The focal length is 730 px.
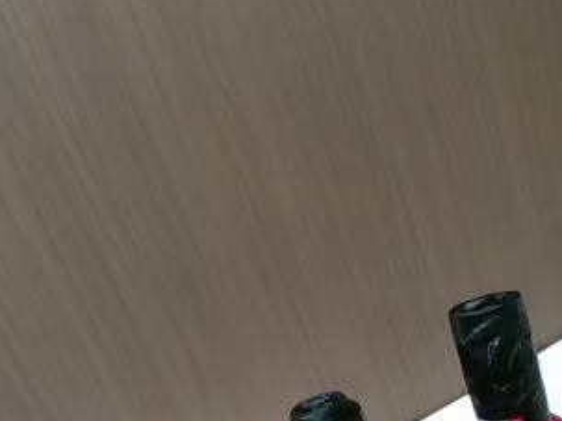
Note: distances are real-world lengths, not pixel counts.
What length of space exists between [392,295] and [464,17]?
239 mm

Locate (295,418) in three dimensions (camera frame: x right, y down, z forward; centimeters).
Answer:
(0.8, 10.8, 37.5)

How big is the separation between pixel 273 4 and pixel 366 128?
4.59 inches

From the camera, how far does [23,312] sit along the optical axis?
1.699 feet

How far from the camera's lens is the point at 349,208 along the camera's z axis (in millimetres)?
588

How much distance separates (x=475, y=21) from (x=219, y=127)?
0.769 feet

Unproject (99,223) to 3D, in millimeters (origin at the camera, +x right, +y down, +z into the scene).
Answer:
(-123, 10, 528)

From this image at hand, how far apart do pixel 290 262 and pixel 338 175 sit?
7.8 centimetres

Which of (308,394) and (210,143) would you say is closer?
(210,143)

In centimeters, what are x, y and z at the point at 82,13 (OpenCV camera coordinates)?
(-12.8, -12.8, 51.1)

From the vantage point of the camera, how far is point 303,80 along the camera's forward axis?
0.563 metres

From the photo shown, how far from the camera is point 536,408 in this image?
41.3cm

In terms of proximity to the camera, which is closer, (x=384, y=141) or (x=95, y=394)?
(x=95, y=394)

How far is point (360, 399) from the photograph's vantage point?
2.005 ft

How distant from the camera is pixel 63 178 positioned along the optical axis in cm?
51.8

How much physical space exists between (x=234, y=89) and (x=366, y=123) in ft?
0.355

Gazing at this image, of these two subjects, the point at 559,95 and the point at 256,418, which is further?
the point at 559,95

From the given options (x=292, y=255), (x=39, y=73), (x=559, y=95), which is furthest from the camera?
(x=559, y=95)

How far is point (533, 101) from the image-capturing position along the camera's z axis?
63.2 centimetres

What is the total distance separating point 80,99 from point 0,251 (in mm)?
113

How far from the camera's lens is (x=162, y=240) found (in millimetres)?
543

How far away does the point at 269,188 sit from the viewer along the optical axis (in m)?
0.565

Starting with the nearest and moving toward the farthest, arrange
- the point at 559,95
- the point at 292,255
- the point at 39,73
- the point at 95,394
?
the point at 39,73 → the point at 95,394 → the point at 292,255 → the point at 559,95
